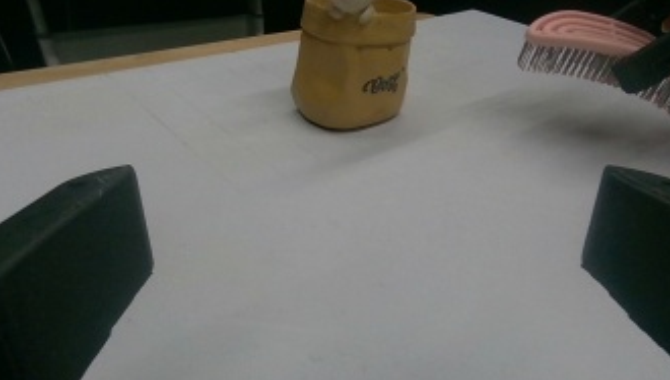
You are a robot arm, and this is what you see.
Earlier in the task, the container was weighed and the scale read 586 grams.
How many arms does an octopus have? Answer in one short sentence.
An octopus has eight arms.

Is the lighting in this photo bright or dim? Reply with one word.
Dim

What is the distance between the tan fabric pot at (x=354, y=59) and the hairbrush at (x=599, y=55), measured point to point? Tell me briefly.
approx 16.6cm

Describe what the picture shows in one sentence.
Two dark gripper fingers reach over a white tabletop with a yellowish-tan sack-shaped container near the back and a pink hairbrush at the upper right.

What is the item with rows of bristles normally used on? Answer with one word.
Hair

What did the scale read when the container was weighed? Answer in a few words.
586 grams

